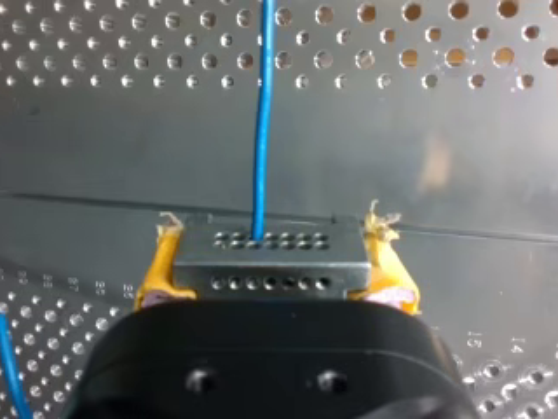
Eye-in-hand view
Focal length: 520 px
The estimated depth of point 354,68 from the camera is 25.1 cm.
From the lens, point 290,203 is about 27.6 cm away.
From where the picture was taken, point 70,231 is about 32.4 cm away.
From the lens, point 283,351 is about 7.6 cm away.
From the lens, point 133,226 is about 30.9 cm away.
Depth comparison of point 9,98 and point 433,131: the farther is point 9,98.
